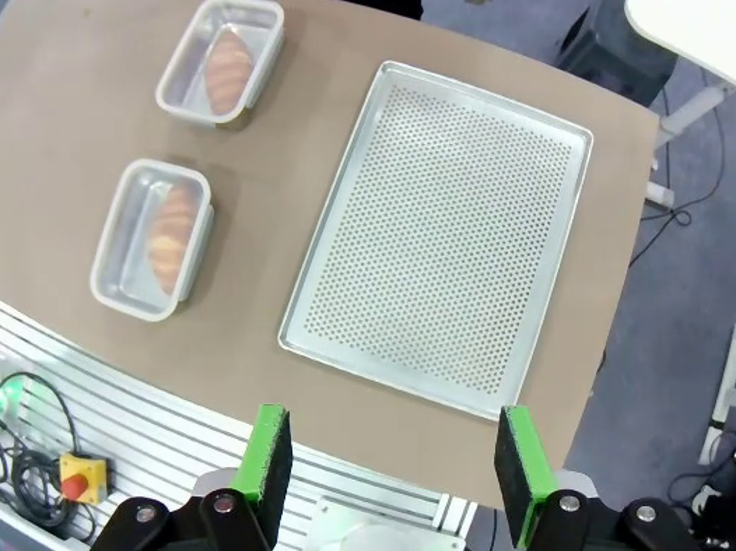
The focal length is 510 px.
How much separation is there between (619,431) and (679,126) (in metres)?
0.975

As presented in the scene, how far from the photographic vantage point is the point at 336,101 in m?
0.659

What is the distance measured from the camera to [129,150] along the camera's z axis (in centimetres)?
66.7

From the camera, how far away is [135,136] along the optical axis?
2.195 ft

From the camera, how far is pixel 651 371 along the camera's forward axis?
1.460 meters

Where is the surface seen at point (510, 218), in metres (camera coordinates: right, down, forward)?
(0.182, -0.073, 0.631)

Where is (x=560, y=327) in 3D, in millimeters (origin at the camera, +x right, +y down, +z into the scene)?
(246, 67, 614)

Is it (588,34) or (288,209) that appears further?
(588,34)

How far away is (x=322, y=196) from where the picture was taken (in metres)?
0.646

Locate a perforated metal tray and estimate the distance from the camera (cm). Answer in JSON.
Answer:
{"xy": [444, 232], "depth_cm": 63.3}

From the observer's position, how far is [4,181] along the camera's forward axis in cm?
67.6

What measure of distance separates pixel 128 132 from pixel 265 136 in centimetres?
21.7

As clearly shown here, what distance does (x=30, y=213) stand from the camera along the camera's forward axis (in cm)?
66.7

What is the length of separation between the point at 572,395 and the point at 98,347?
64.9 centimetres

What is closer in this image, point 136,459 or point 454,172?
point 454,172

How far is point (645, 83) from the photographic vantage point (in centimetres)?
115.6

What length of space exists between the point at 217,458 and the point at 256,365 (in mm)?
237

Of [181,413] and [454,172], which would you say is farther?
[181,413]
